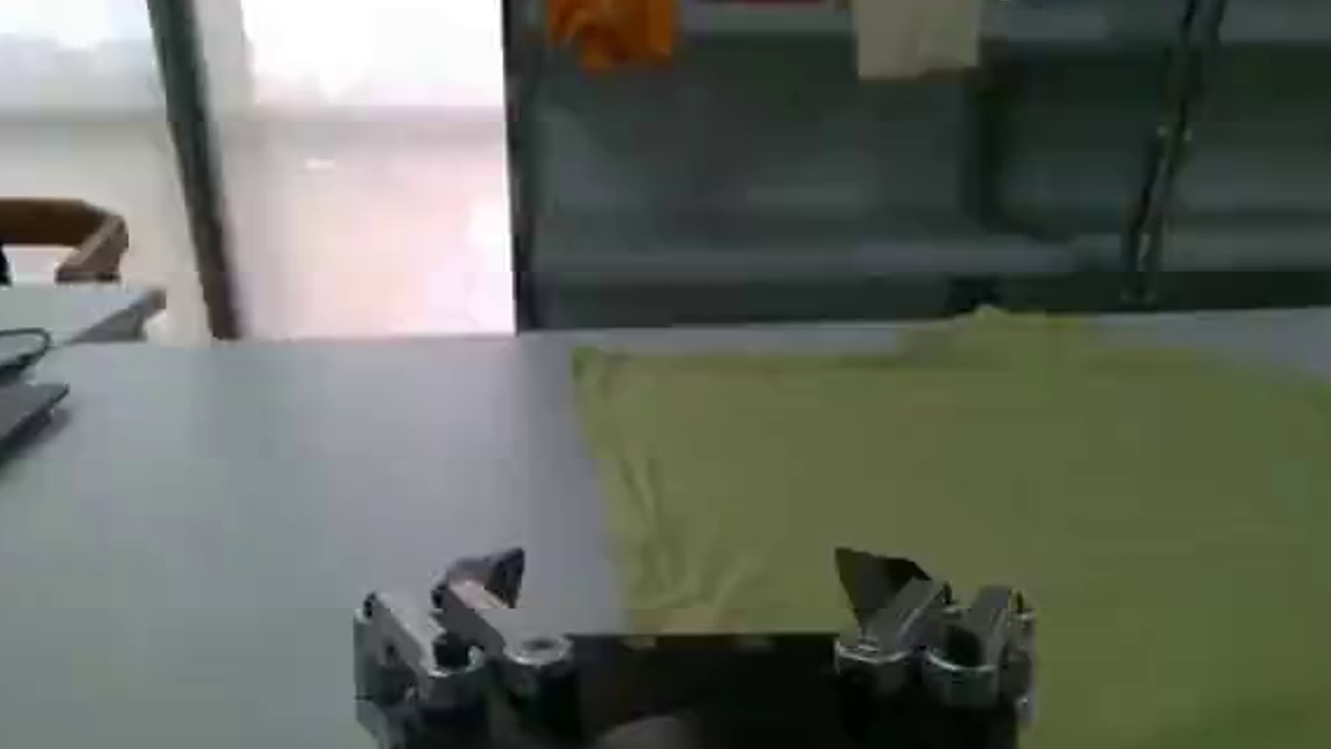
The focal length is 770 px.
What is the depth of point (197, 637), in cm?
29.8
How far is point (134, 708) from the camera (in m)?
0.265
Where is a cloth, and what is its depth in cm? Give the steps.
Pixel: (918, 1)
Endpoints: (854, 21), (981, 21)
Apparent size = 981 - 854 = 127 px
Actual size ≈ 19.7 cm
Depth = focal length * actual size / apparent size = 770 * 19.7 / 127 = 119.4 cm
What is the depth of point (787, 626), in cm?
30.7
